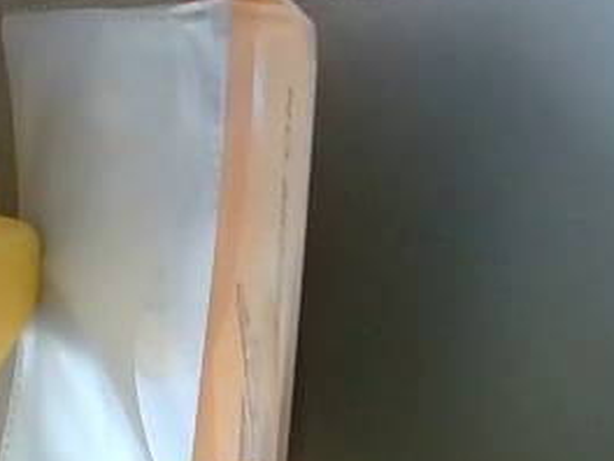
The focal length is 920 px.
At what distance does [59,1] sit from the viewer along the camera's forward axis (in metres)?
0.15

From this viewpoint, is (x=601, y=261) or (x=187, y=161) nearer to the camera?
(x=601, y=261)

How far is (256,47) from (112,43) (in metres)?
0.03

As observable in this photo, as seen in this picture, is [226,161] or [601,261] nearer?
[601,261]

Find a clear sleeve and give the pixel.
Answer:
[96,261]

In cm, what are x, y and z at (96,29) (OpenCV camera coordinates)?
(-3.3, -3.1, 14.0)

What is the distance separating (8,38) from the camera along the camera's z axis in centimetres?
16.0

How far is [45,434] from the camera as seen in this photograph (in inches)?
6.32

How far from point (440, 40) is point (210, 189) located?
0.04 metres

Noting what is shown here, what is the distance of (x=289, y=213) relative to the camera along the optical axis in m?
0.11

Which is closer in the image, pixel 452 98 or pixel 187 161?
pixel 452 98

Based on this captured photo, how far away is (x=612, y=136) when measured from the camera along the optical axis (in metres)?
0.09

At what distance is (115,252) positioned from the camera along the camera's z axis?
0.464ft

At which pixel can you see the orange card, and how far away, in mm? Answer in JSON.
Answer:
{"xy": [252, 261], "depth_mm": 114}

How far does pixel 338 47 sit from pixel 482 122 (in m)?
0.02

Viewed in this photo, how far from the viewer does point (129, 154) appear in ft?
0.45

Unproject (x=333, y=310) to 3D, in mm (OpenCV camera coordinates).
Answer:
(3, 10, 119)

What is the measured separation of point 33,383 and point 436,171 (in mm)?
90

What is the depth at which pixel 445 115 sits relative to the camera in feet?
0.34

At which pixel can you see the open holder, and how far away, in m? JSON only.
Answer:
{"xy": [573, 331], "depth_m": 0.098}
